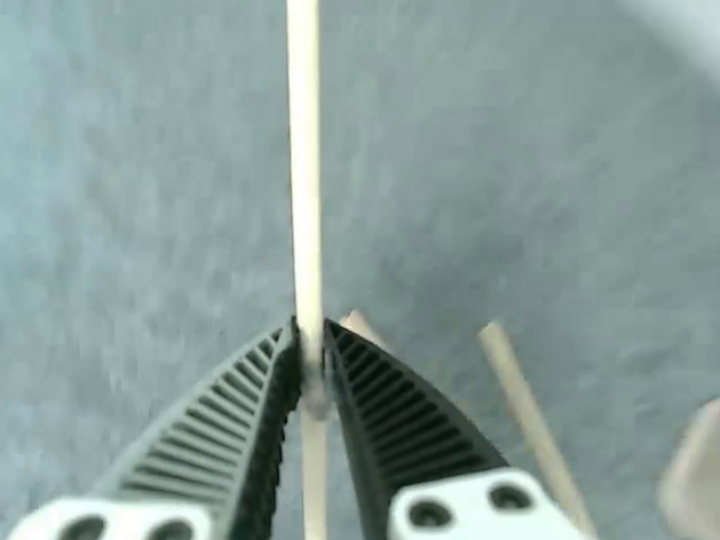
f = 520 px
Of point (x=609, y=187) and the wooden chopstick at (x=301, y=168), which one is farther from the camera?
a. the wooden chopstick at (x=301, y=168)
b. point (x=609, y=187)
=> b.
